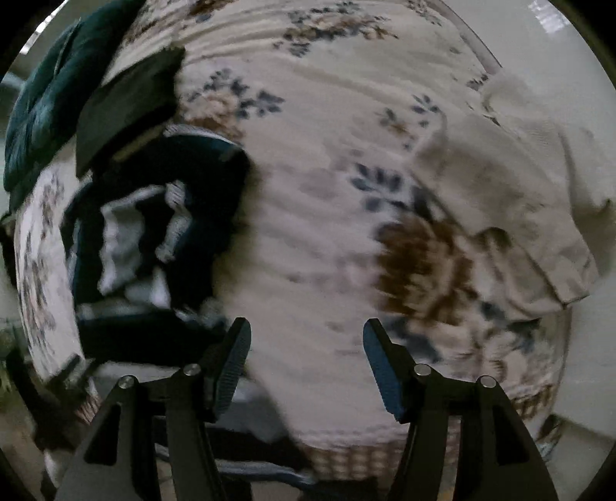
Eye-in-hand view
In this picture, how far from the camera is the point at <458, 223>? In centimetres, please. 23.0
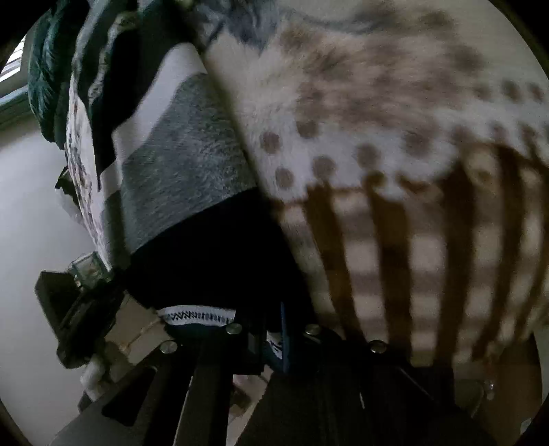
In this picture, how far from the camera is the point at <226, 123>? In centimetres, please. 8.0
